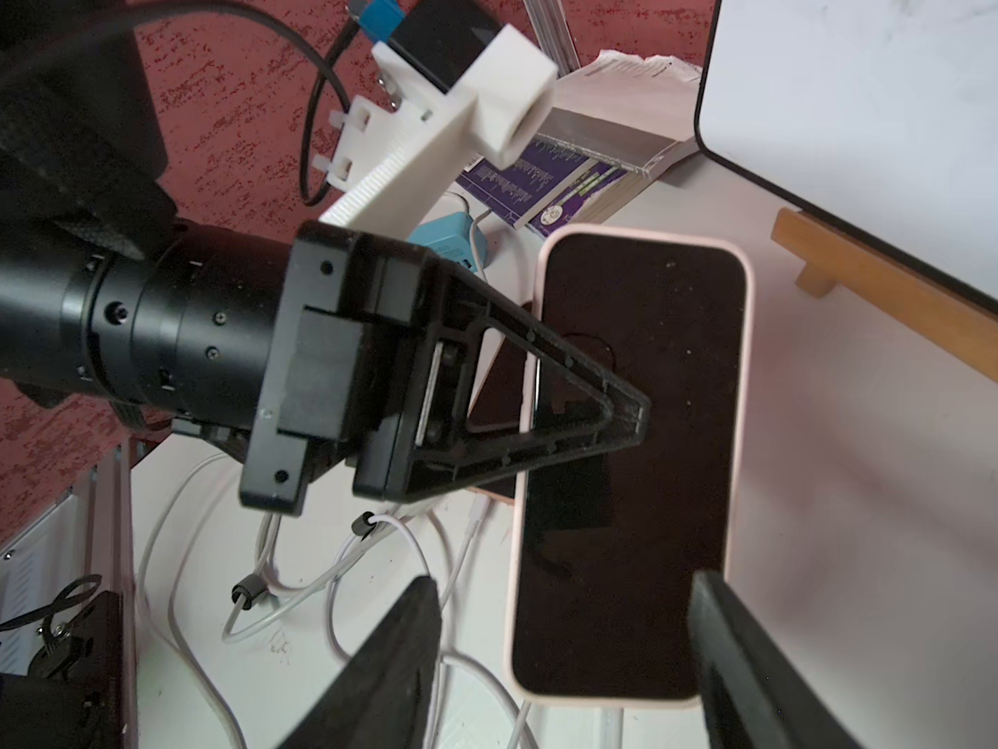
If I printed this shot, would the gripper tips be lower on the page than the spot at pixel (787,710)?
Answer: No.
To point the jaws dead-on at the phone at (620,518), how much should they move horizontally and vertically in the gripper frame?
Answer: The alignment correction needed for the phone at (620,518) in the gripper's frame is 2.0 centimetres to the right and 3.6 centimetres down.
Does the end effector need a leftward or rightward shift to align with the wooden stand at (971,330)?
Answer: Compared with the jaws, the wooden stand is off to the right.
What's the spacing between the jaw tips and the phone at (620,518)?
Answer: The separation between the fingertips and the phone at (620,518) measures 6.9 centimetres.
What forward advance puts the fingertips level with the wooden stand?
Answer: The approach depth from the fingertips to the wooden stand is about 12.0 centimetres.
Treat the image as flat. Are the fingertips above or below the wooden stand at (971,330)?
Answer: In the image, the fingertips are below the wooden stand at (971,330).
